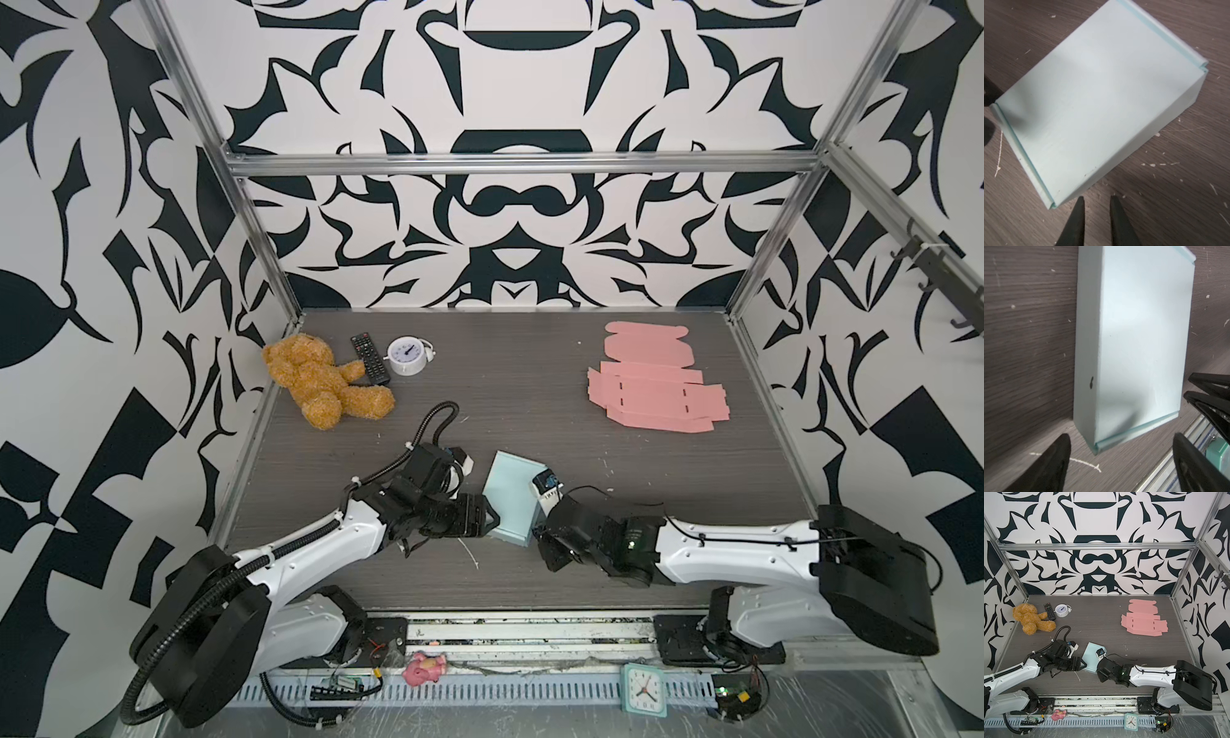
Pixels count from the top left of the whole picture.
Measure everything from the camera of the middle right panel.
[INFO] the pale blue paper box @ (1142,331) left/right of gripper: Right.
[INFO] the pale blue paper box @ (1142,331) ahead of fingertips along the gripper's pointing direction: 4 cm.
